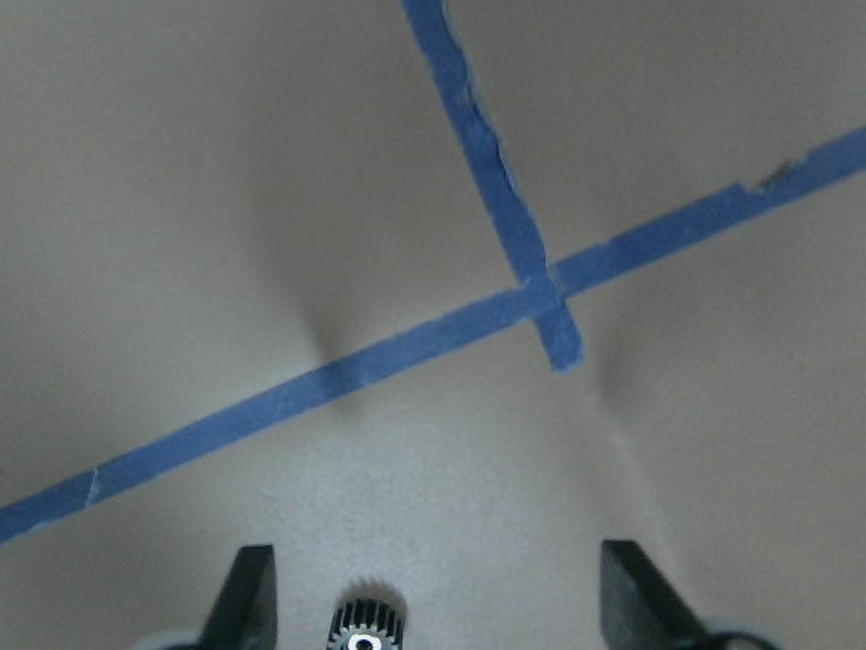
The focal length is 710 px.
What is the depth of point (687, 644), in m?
0.111
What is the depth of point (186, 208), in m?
0.187
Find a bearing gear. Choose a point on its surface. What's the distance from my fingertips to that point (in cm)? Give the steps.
Where the fingertips would meet: at (434, 573), depth ≈ 16.0 cm
Bearing gear: at (365, 646), depth ≈ 20.9 cm
Ahead = object depth - fingertip depth = 20.9 - 16.0 = 4.9 cm
Right of the fingertips ≈ -1.7 cm
Down from the fingertips ≈ 3.9 cm
Straight-line distance = √(ahead² + right² + down²) = √(4.9² + (-1.7)² + 3.9²) = 6.5 cm
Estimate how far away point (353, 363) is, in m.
0.193
